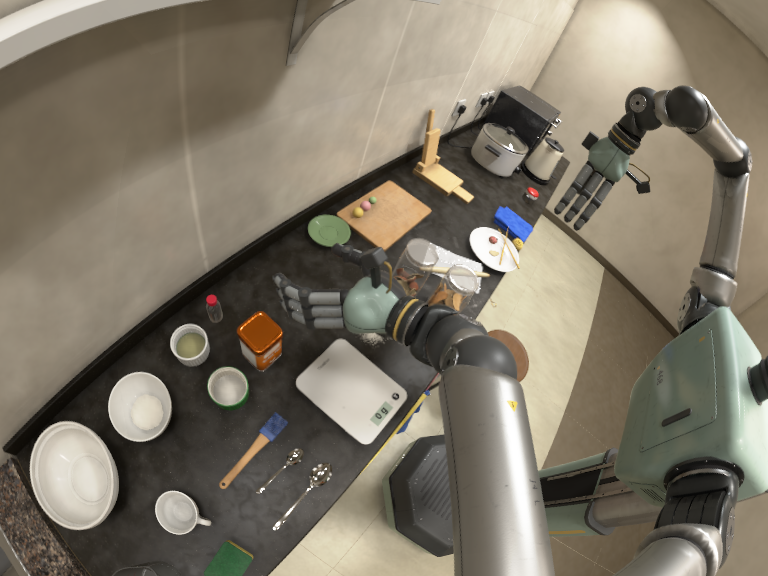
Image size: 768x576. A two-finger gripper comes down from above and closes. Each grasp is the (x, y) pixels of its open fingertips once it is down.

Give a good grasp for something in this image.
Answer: [[177, 364], [212, 351]]

